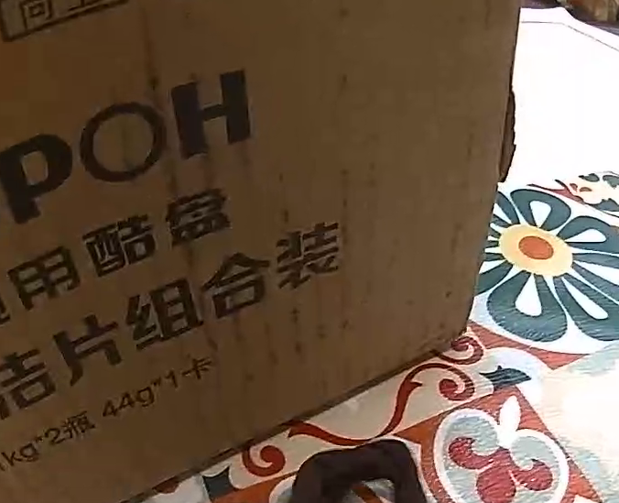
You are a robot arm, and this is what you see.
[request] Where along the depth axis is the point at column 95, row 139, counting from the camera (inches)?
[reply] 3.0 in
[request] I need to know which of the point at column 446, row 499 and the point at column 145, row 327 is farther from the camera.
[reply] the point at column 446, row 499
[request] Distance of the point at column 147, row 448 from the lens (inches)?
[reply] 4.6 in
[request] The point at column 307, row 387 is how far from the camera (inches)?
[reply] 5.3 in
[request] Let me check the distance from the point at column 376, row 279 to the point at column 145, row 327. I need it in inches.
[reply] 2.1 in
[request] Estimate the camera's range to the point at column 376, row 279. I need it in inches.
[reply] 4.9 in
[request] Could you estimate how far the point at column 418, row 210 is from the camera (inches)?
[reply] 4.7 in
